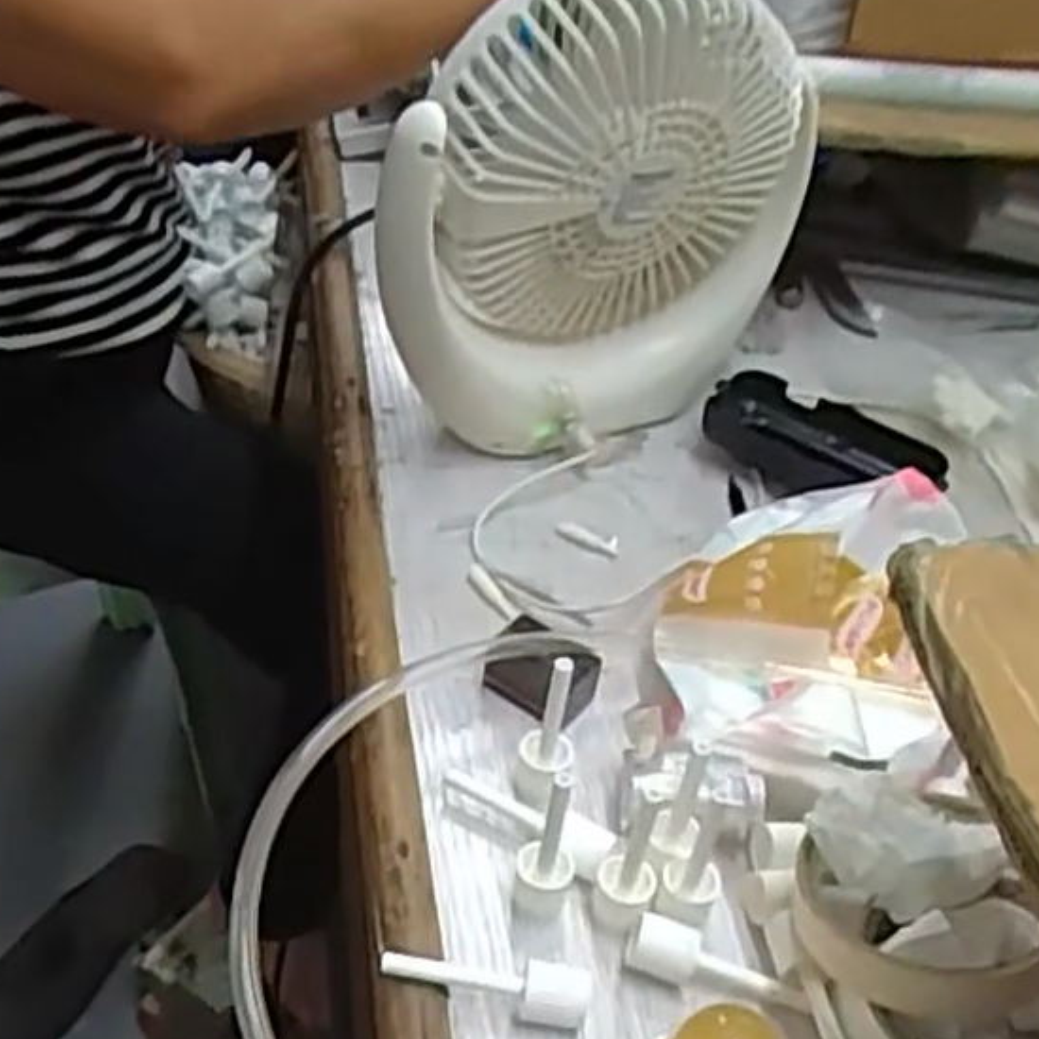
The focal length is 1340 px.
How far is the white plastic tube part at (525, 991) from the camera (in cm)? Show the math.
Edge pixels: (379, 969), (590, 1002)
Real size ≈ 6.6 cm
Size in the image = √((590 − 379)² + (1002 − 969)²) = 214 px
Distance = focal length × real size / size in the image = 1340 × 6.6 / 214 = 41.3 cm
